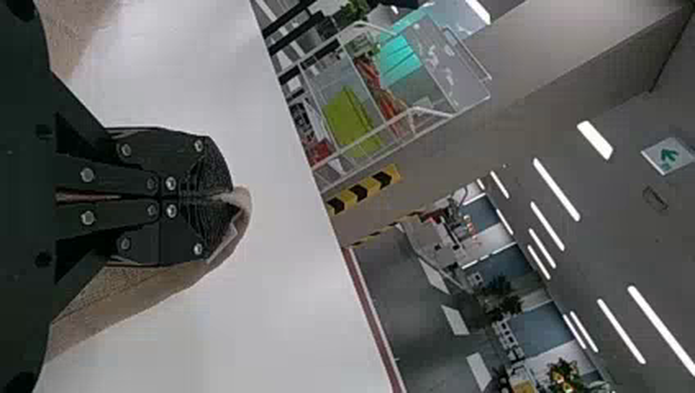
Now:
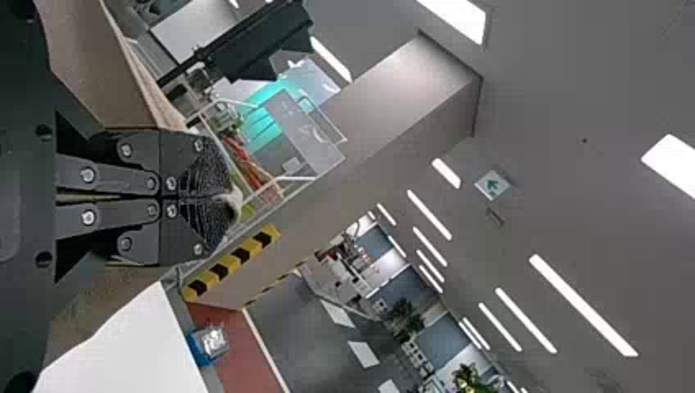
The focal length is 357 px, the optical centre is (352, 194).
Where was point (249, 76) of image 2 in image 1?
[392, 2]
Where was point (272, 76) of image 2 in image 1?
[414, 4]
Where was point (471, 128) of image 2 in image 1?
[652, 81]
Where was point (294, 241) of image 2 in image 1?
[409, 190]
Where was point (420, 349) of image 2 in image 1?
[512, 332]
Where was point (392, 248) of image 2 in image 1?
[499, 222]
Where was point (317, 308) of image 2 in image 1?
[415, 266]
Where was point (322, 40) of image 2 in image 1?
out of view
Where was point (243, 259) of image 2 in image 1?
[360, 197]
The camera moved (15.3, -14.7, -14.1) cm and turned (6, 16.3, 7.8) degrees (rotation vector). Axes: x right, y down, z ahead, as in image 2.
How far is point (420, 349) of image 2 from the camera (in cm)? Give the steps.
Match in image 1: (512, 332)
Lens distortion: small
Without the rotation = (512, 332) rotated by (-6, -16.3, -7.8) degrees = (424, 347)
Parallax in x = 424 − 420 = 4 px, too small to triangulate
Depth ≈ 1006.9 cm
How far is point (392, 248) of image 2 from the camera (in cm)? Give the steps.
Match in image 1: (499, 222)
Lens distortion: small
Without the rotation = (499, 222) rotated by (-6, -16.3, -7.8) degrees = (396, 244)
Parallax in x = 396 − 392 = 4 px, too small to triangulate
Depth ≈ 987.2 cm
